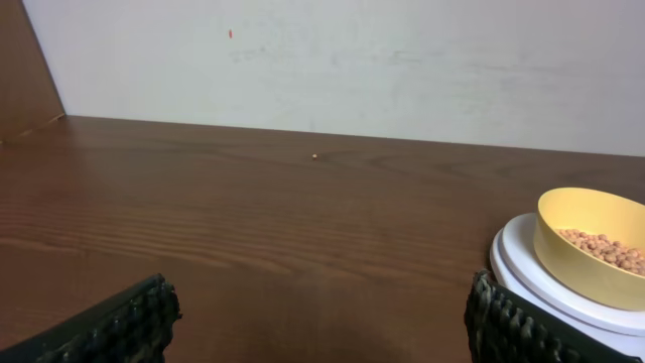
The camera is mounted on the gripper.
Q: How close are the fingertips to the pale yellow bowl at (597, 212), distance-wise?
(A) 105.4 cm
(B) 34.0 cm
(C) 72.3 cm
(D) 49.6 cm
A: B
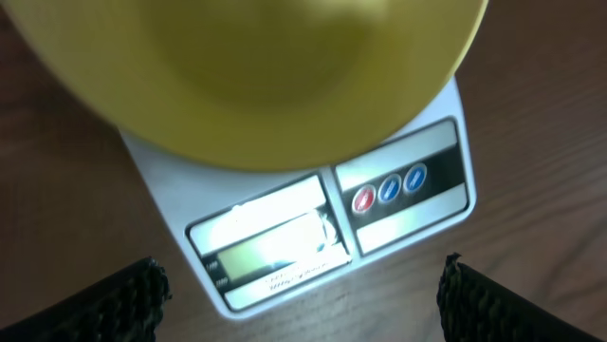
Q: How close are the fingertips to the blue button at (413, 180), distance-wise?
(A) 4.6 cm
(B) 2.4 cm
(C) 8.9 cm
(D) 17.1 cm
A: C
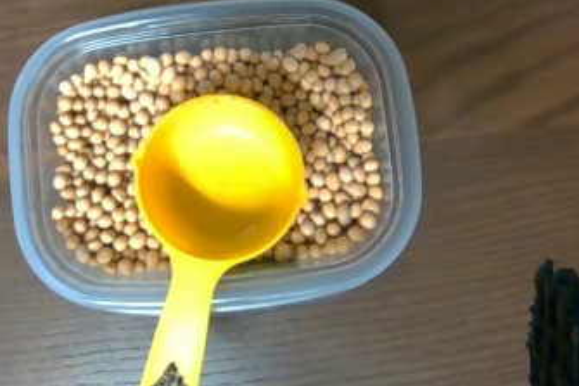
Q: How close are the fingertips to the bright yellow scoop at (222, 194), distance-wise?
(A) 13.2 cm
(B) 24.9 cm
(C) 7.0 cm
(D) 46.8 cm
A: A
